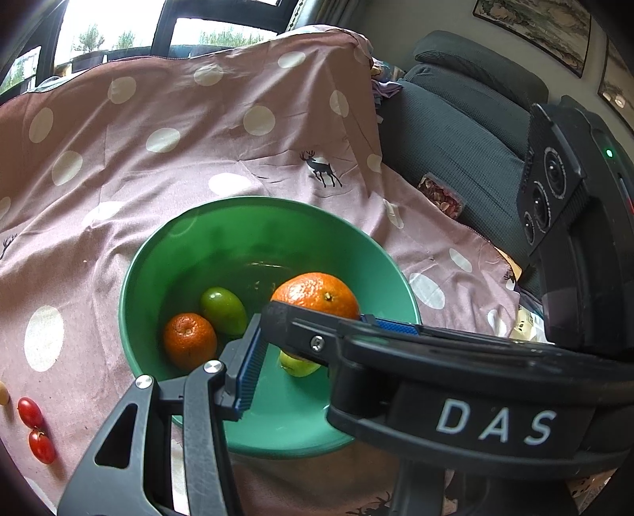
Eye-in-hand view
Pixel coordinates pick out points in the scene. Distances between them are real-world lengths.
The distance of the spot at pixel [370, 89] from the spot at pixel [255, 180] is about 0.41 meters.
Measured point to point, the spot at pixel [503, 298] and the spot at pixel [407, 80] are 0.84 meters apart.
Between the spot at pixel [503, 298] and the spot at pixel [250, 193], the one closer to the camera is the spot at pixel [250, 193].
